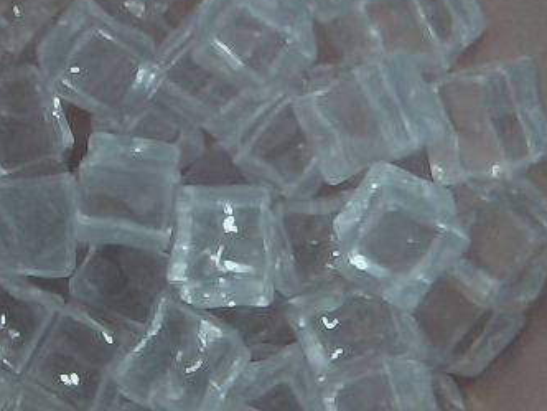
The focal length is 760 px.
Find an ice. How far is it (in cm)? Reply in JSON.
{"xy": [152, 210], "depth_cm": 18.2}
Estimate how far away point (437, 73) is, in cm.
18.3
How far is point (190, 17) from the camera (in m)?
0.183
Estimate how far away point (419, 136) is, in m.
0.182
